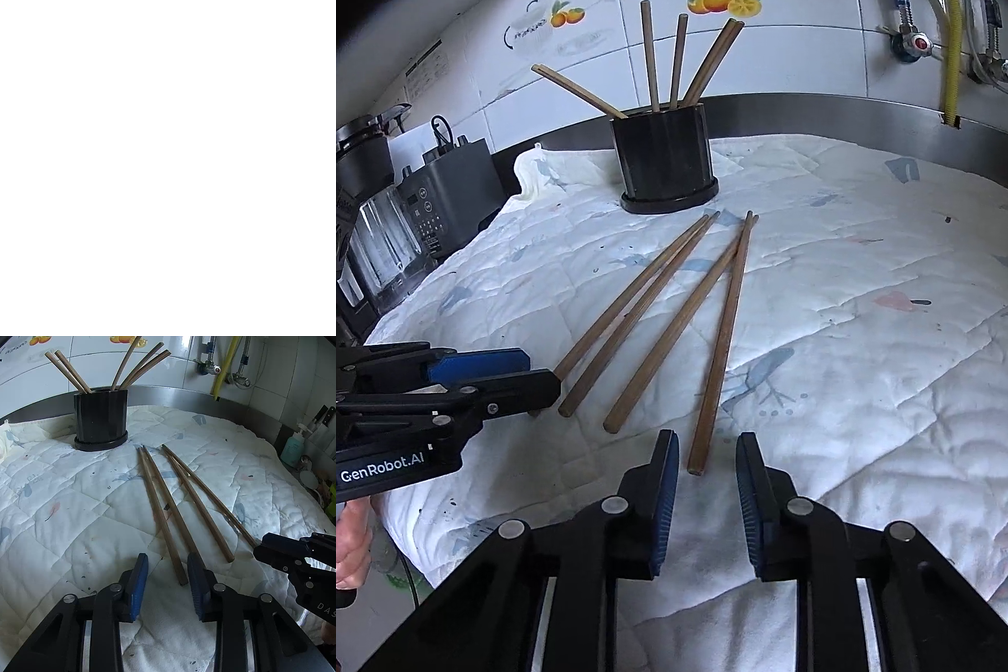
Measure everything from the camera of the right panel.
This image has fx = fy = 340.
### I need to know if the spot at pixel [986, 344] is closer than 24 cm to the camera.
yes

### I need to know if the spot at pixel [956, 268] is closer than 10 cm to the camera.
no

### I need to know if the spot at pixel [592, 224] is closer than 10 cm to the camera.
no

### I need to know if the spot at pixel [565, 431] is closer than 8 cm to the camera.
no

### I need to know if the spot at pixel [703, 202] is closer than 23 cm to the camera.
no

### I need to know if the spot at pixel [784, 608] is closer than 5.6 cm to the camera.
no

